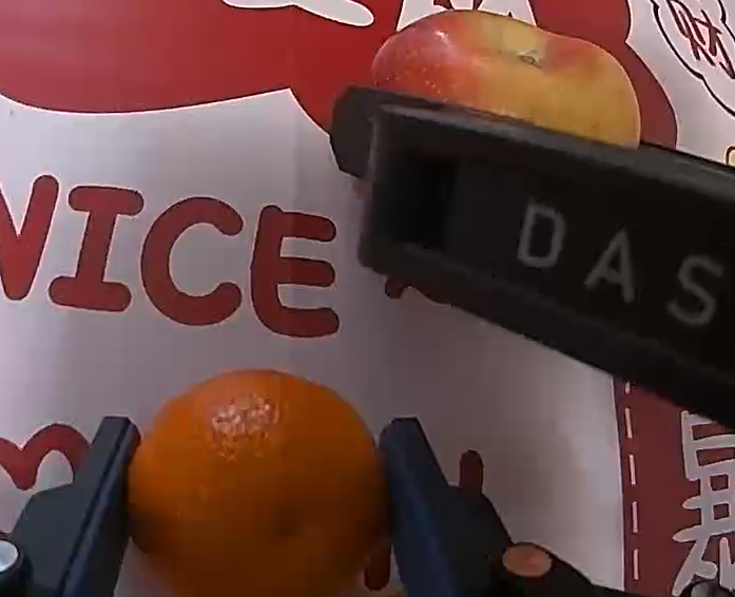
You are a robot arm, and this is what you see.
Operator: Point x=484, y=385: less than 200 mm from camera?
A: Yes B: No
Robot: A
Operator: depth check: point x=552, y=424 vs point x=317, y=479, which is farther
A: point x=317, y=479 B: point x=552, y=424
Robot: B
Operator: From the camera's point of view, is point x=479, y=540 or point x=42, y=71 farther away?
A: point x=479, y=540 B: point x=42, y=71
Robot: B
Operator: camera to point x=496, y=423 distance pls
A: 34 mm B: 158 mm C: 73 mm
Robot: B
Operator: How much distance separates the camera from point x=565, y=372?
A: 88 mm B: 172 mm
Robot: B
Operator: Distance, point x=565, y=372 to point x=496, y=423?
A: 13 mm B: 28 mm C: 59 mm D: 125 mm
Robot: B
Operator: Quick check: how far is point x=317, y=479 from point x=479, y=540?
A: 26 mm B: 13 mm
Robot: A
